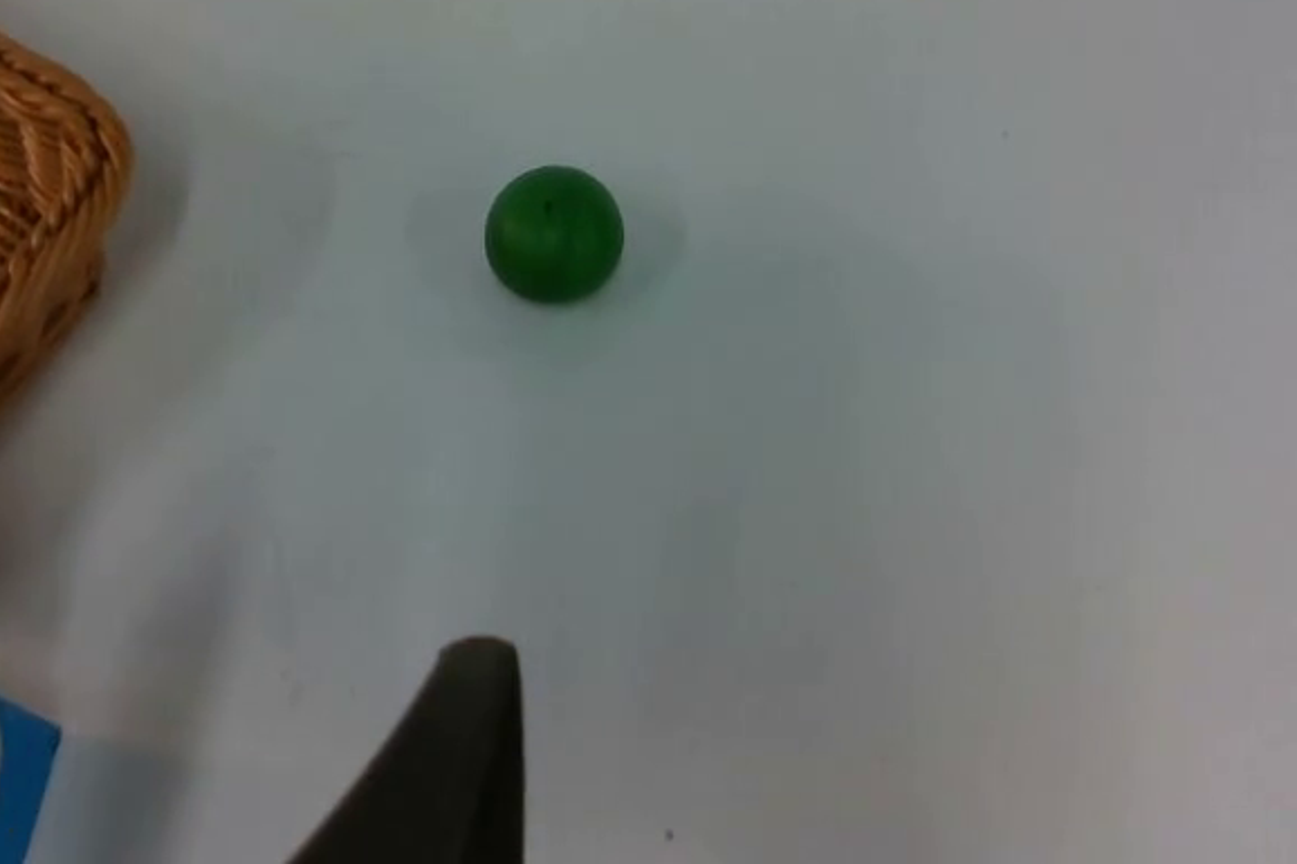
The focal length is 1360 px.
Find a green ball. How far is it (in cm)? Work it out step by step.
Pixel: (553, 234)
Edges: (485, 235), (622, 235)
Size in pixels = 622 - 485 = 137 px
Actual size: about 4.3 cm
Distance from the camera = focal length * actual size / size in pixels = 1360 * 4.3 / 137 = 42.7 cm
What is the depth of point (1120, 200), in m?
0.46
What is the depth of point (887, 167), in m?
0.47
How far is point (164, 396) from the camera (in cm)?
44.2
